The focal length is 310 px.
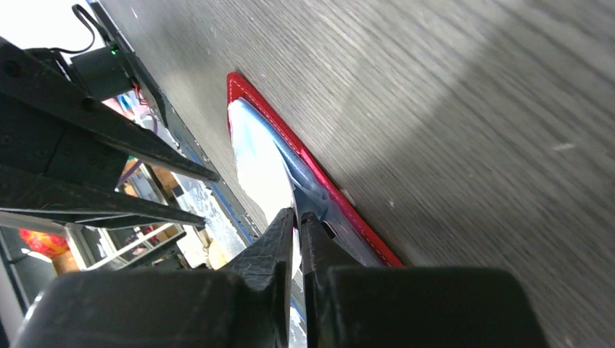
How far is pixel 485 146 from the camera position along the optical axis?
0.223 ft

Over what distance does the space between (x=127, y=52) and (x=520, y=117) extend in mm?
465

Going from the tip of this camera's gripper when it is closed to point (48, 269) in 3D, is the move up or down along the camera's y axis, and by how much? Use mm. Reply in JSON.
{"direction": "down", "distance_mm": 1045}

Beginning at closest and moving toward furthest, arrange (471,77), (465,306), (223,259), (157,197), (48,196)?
(465,306) < (471,77) < (48,196) < (223,259) < (157,197)

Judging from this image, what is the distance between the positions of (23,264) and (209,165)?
460.3 cm

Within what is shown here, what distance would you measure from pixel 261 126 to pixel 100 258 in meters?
4.278

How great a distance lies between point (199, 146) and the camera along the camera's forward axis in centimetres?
35.3

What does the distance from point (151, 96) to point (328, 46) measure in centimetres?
36.6

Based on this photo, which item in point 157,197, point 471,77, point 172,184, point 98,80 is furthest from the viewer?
point 172,184

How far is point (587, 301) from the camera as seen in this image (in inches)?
2.62

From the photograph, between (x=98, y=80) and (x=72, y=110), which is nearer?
(x=72, y=110)

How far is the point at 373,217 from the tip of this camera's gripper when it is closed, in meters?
0.041

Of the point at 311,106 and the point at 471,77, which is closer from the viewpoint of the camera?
the point at 471,77

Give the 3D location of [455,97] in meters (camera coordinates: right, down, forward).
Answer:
(0.033, -0.018, 0.068)

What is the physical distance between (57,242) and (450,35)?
4.536 meters

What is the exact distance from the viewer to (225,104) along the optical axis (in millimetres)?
200

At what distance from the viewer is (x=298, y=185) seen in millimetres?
146

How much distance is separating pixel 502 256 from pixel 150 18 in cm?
28.2

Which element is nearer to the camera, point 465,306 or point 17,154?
point 465,306

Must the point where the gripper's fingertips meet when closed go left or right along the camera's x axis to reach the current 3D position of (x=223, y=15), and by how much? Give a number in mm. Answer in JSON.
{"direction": "left", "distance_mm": 33}

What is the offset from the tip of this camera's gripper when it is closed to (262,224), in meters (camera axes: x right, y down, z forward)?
(-0.034, 0.024, 0.138)

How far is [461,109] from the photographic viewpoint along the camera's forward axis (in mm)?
69

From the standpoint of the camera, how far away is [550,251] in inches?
2.67

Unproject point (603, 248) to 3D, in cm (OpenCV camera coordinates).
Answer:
(5.7, 1.3, 5.9)

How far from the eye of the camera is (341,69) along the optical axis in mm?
94

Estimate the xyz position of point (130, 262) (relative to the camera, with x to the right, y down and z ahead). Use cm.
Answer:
(-202.3, 98.1, 362.6)

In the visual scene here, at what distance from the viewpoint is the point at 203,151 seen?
347 mm
